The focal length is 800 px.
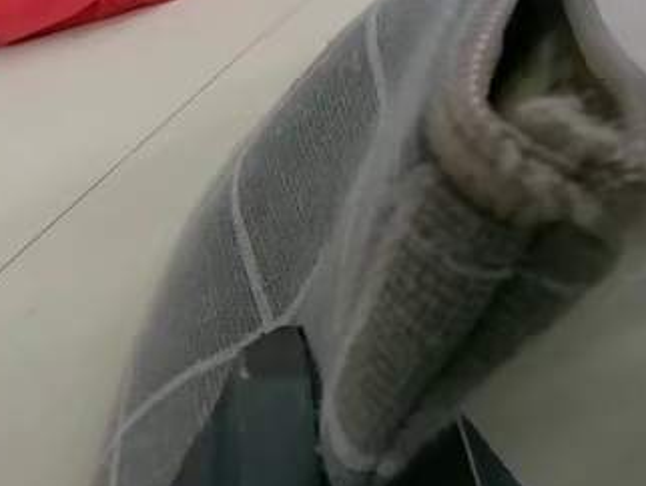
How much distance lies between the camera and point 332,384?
6.6 centimetres

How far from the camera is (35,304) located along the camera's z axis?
27.4 centimetres

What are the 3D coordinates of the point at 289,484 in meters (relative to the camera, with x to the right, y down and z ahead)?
(-0.003, 0.019, 0.061)

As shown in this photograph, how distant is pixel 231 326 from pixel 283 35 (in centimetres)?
34.1

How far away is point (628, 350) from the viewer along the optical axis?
16.1cm

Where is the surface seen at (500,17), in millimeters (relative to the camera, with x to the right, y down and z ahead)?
(15, -19, 72)

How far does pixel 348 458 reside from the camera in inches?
2.50

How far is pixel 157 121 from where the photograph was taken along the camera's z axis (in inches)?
15.13

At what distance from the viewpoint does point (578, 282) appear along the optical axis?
61mm

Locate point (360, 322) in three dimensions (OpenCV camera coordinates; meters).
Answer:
(0.003, 0.006, 0.063)

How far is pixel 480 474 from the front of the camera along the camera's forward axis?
6.5cm

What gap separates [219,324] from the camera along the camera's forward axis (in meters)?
0.122

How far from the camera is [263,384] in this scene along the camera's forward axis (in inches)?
2.78
